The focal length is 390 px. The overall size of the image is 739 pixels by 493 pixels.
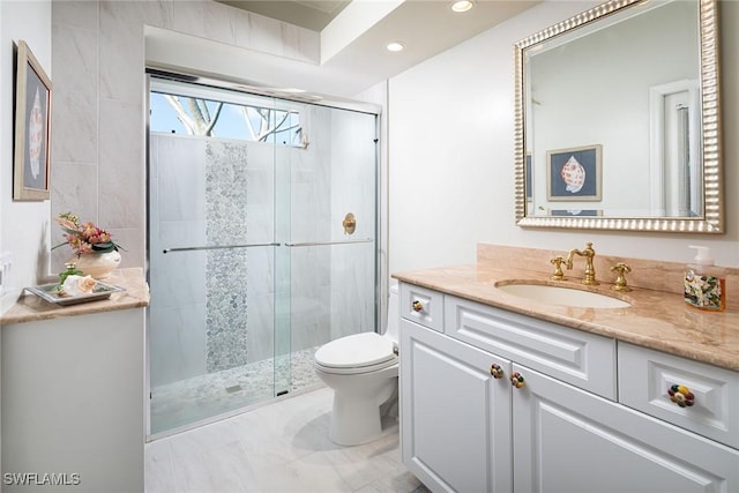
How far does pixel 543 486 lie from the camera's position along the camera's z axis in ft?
3.67

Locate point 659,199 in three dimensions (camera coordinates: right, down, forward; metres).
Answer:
(1.03, -0.17, 1.36)

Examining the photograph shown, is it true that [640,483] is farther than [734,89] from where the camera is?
No

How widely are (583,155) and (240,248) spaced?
205 cm

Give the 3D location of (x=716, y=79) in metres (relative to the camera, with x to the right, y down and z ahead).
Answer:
(1.08, -0.52, 1.21)

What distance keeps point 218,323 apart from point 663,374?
241 cm

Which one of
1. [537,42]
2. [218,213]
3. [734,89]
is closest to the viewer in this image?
[734,89]

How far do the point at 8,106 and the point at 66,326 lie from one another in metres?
0.72

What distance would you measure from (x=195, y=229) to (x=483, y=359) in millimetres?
1954

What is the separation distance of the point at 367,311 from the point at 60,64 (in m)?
2.24

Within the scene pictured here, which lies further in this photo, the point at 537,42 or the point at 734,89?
the point at 537,42

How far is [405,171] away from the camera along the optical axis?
2.58 m

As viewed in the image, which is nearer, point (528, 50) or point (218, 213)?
point (528, 50)

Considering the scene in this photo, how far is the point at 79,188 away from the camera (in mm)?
1804

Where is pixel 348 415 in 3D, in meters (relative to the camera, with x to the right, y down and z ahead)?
(-0.11, 0.87, 1.99)

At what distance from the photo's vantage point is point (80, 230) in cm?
159

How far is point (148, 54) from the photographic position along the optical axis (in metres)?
2.24

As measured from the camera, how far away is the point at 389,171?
274cm

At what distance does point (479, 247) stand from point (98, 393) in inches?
67.9

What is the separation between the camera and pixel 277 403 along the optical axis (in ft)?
7.98

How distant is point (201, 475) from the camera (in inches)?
69.4

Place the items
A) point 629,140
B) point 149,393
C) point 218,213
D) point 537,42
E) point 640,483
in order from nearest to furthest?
point 640,483
point 629,140
point 537,42
point 149,393
point 218,213

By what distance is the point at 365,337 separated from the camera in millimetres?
2256
